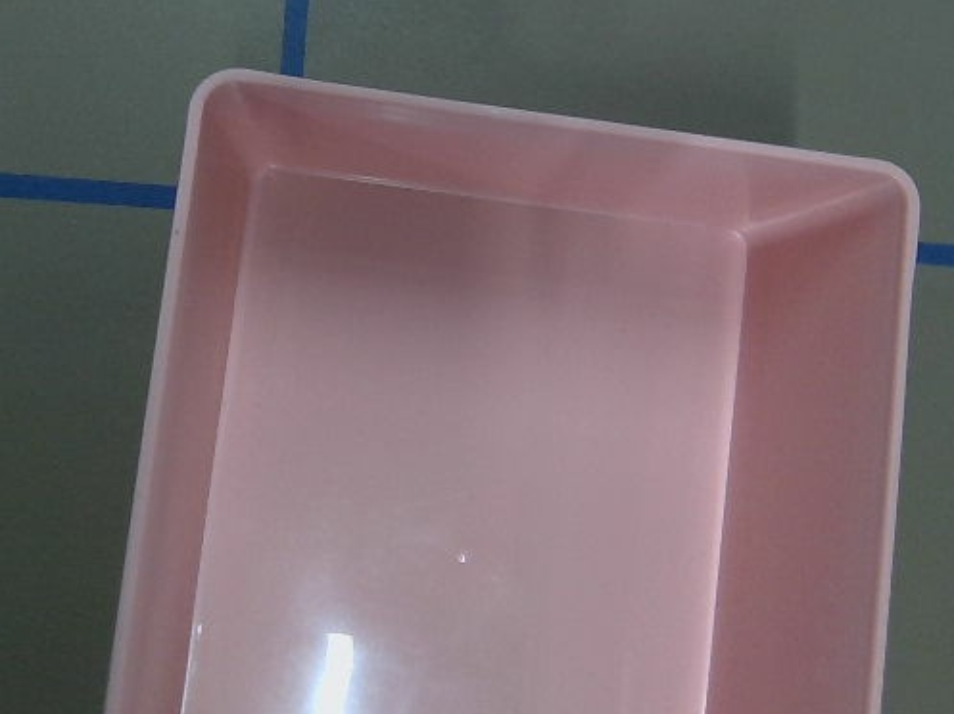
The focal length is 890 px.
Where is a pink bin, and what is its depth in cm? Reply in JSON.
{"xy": [521, 436], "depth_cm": 38.3}
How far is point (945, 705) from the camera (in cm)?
39.3
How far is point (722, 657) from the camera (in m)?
0.38
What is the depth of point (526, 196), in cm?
38.1
